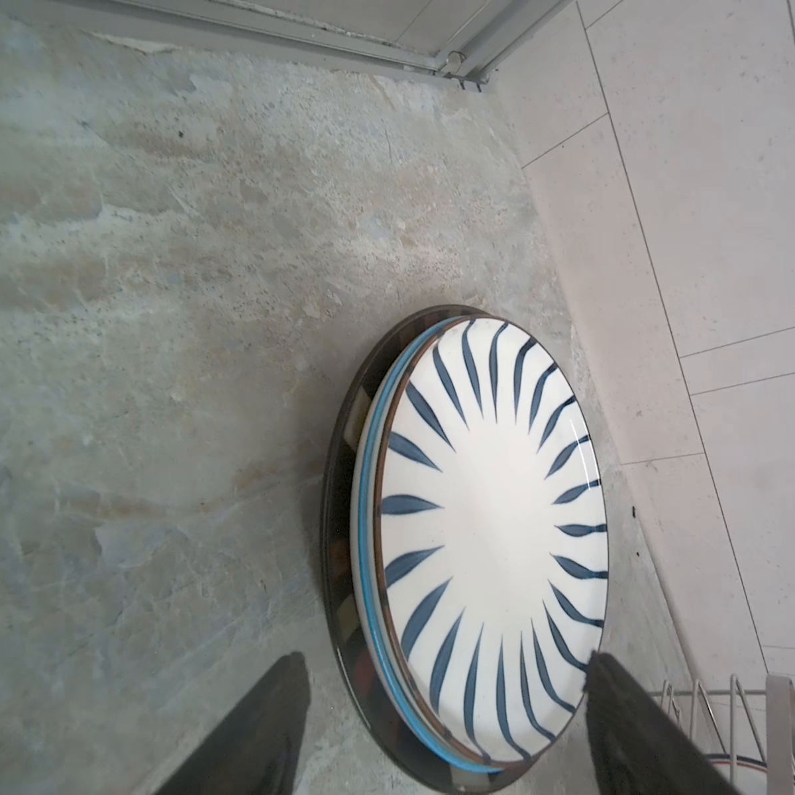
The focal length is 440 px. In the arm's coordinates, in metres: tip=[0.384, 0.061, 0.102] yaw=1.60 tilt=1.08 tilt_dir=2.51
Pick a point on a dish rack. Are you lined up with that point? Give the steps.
Dish rack: pixel (788, 757)
Going straight down, the gripper lands at: (234, 643)
Offset right in the picture ≈ 0.320 m
Offset up in the picture ≈ -0.088 m
Picture right, in the arm's axes = (cos(yaw), sin(yaw)) = (cos(1.60), sin(1.60)) = (-0.029, 1.000)
Picture up, in the arm's axes = (-sin(yaw), cos(yaw)) = (-1.000, -0.029)
Move = offset right · picture right + offset up · picture up = 0.320 · (-0.029, 1.000) + (-0.088) · (-1.000, -0.029) = (0.079, 0.323) m
Target = tip + move = (0.384, 0.061) + (0.079, 0.323) = (0.463, 0.384) m
Distance to move = √(0.079² + 0.323²) = 0.333 m
Lined up (within 0.02 m)? 0.333 ≥ 0.02, so no
